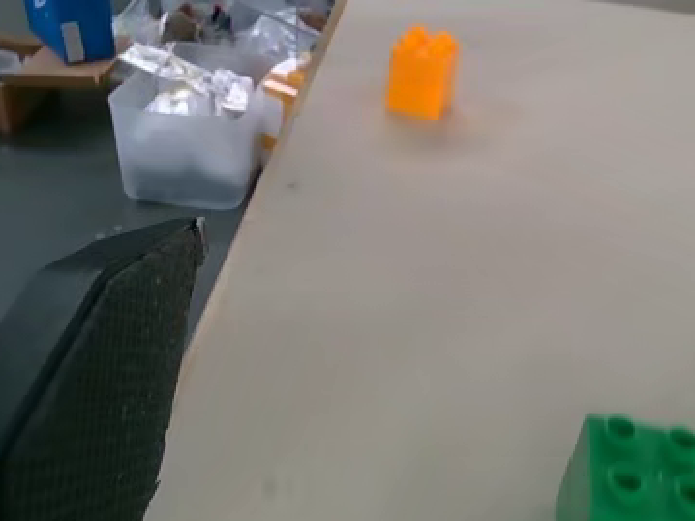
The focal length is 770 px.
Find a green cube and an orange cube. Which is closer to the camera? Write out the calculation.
Green cube: pixel (637, 518), depth: about 17.6 cm
Orange cube: pixel (419, 82), depth: about 42.2 cm
Comparison: 17.6 < 42.2
Answer: green cube
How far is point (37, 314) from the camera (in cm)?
7.0
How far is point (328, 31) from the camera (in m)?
0.52
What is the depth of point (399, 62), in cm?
42.0
